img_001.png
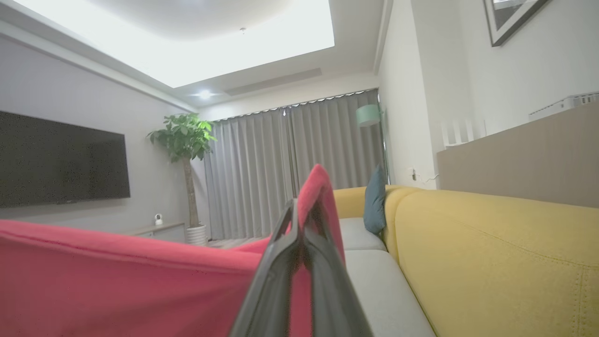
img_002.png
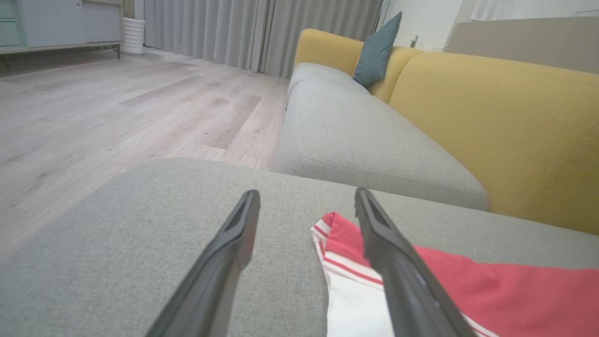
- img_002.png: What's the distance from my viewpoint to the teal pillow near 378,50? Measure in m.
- 1.67 meters
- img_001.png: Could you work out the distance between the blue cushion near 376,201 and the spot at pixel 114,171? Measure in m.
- 2.59 meters
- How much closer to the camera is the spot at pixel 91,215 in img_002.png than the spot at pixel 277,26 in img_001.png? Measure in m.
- 2.23 meters
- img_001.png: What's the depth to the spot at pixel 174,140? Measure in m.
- 3.03 meters
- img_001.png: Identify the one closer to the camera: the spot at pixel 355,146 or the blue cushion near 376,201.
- The blue cushion near 376,201
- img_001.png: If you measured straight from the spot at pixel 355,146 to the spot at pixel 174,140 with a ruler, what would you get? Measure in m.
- 2.53 meters
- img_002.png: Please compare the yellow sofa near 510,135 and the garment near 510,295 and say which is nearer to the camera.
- The garment
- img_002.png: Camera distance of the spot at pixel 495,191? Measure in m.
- 0.64 meters
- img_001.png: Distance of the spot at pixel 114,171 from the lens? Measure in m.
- 2.35 meters
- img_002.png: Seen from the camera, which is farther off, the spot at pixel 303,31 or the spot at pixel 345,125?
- The spot at pixel 303,31
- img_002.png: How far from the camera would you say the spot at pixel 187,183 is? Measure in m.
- 0.33 meters
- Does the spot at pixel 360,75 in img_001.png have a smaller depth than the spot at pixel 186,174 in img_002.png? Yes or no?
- No
